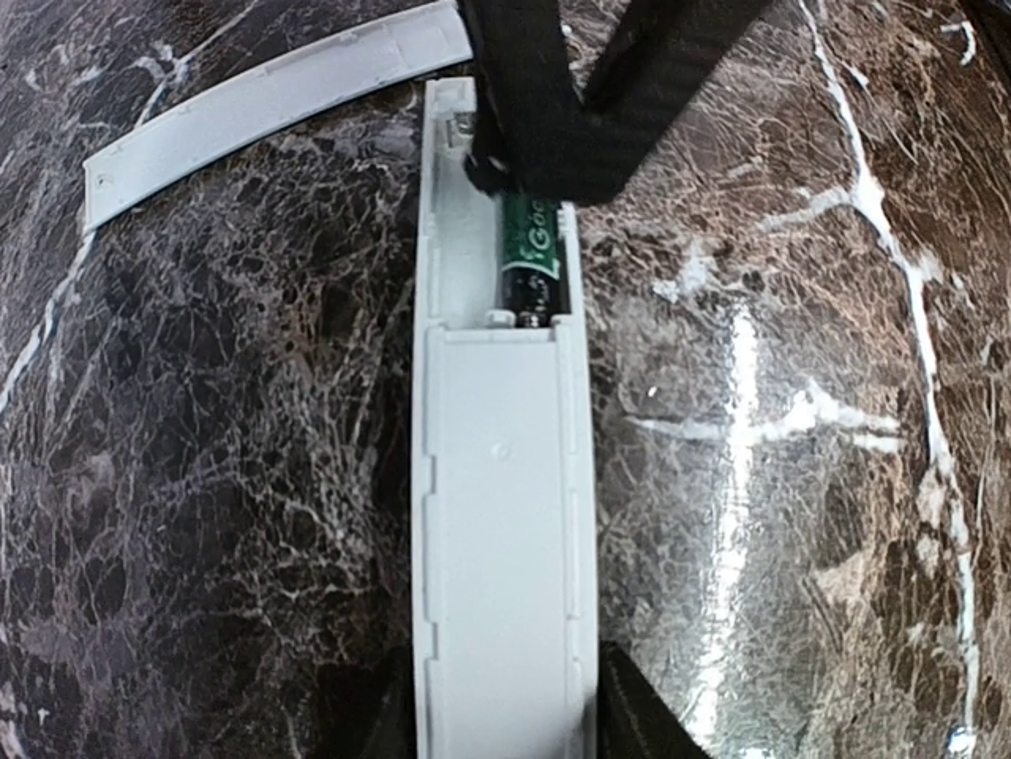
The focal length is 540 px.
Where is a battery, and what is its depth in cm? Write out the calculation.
Pixel: (531, 249)
Edges: (501, 260), (559, 260)
Size in the image = 559 - 501 = 58 px
True size ≈ 1.0 cm
Distance = focal length × true size / size in the image = 540 × 1.0 / 58 = 9.3 cm
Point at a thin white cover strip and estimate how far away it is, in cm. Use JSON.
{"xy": [413, 43], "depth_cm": 13.2}
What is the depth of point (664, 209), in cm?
12.1
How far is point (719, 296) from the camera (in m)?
0.12
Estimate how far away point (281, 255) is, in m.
0.12
